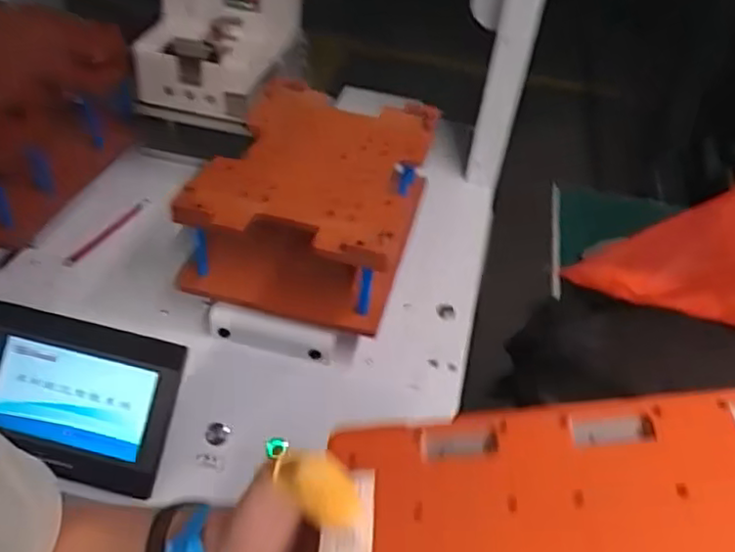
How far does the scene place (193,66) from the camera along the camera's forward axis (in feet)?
2.39

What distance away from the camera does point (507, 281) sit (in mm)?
1234

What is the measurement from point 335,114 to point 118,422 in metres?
0.38

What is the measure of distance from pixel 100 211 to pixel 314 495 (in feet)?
1.84

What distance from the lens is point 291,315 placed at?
2.071 ft

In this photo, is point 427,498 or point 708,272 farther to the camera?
point 708,272

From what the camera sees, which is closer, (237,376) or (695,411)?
(695,411)

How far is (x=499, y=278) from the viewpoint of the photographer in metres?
1.24

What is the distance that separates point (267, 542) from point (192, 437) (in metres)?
0.41

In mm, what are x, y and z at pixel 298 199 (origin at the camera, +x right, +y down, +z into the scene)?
(-61, -68, 609)

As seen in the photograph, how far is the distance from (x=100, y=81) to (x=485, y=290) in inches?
29.53

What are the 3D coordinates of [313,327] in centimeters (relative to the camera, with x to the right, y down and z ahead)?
(-5.0, 4.7, 63.4)

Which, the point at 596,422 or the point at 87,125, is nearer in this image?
the point at 596,422

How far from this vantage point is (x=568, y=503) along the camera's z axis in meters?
0.25

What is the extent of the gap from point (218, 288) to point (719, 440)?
0.46 metres

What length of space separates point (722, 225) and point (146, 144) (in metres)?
0.64

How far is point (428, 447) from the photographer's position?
0.28 metres

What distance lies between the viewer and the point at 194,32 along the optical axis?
74.9 centimetres

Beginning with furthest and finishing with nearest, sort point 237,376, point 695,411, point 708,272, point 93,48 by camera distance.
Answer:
1. point 93,48
2. point 237,376
3. point 708,272
4. point 695,411

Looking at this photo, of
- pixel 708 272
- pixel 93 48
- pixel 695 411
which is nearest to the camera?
pixel 695 411

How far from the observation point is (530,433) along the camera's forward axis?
27.4cm

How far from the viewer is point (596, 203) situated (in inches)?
33.33

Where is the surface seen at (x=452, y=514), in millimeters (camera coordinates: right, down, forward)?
(32, 91, 262)
